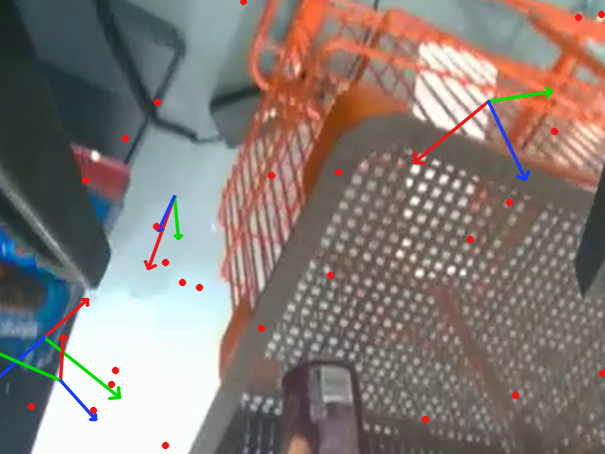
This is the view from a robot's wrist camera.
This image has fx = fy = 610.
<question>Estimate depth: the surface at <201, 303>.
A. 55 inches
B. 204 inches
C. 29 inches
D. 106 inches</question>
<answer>A</answer>
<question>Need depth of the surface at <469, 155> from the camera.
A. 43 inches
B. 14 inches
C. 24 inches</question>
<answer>B</answer>
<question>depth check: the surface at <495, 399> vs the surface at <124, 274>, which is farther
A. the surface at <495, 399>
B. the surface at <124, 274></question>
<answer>B</answer>
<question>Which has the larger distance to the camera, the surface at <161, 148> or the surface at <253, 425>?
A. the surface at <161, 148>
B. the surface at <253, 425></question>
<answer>A</answer>
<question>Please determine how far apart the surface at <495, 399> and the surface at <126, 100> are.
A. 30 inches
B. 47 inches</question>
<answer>A</answer>
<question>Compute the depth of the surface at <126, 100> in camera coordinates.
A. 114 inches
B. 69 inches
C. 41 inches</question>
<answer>C</answer>
